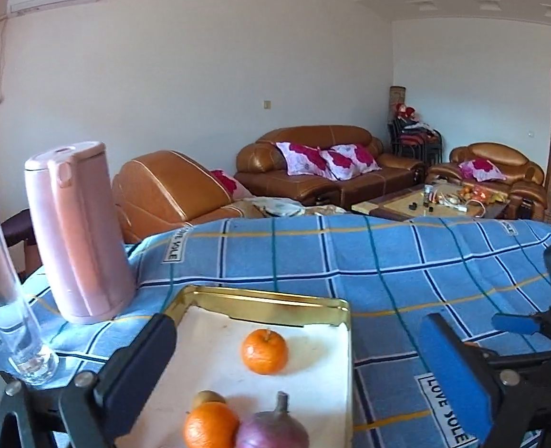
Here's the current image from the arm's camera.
Operator: Taking depth into account, what's the distance between the spot at pixel (366,161) and the spot at pixel (416,127) in feet?
Robot: 4.3 feet.
Operator: Is the spot at pixel (224,133) nearer to the camera than the spot at pixel (392,320), or the other way round?
Robot: The spot at pixel (392,320).
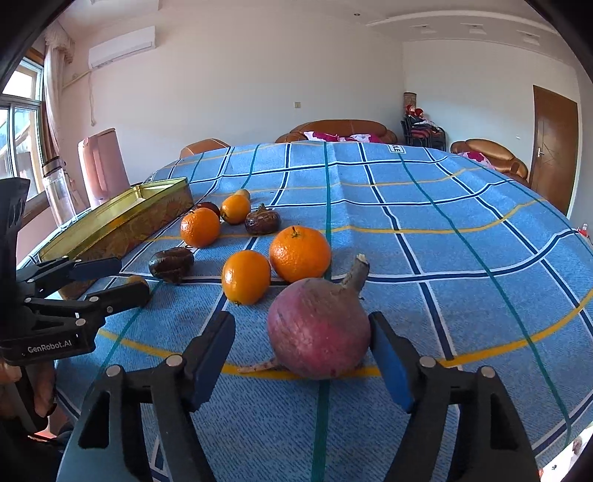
Operator: Taking depth into account, what's the distance between the spot at pixel (467,207) and the spot at pixel (296,260) in feet?
Robot: 0.9 feet.
Operator: Is the spot at pixel (223,395) nearer to the camera than the spot at pixel (153,240), or the other way round?
Robot: The spot at pixel (223,395).
